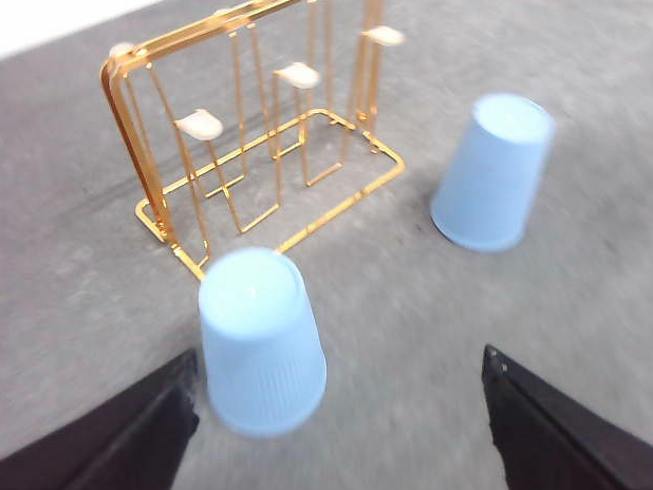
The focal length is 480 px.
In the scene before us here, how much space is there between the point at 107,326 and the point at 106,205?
0.429 feet

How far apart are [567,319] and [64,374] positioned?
0.378 m

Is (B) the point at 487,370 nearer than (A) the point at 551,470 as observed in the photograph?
No

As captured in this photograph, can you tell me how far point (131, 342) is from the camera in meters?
0.364

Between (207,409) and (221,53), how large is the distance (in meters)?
0.451

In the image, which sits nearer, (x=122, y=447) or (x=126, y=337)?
(x=122, y=447)

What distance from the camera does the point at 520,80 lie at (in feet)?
1.890

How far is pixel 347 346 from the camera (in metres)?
0.361

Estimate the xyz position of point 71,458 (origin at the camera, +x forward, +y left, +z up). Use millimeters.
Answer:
(77, 40, -34)

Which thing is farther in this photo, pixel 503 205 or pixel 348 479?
pixel 503 205

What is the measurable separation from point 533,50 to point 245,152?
404 millimetres

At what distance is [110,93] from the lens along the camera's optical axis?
29.7 centimetres

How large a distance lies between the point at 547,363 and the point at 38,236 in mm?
431

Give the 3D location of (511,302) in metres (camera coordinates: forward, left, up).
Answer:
(0.385, -0.150, -0.047)

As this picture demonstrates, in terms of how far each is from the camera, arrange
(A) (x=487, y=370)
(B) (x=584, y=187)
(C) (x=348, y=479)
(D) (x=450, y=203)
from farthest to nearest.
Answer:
(B) (x=584, y=187) > (D) (x=450, y=203) > (C) (x=348, y=479) > (A) (x=487, y=370)

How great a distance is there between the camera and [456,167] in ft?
1.277

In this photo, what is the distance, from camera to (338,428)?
0.324m

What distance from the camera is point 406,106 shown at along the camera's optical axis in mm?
545

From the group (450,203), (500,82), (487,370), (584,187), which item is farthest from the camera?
(500,82)

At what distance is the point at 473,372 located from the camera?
348 millimetres

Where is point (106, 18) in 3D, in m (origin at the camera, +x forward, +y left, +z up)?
(0.655, 0.294, 0.303)

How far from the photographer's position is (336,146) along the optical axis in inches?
19.75

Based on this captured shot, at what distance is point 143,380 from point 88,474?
0.030 metres
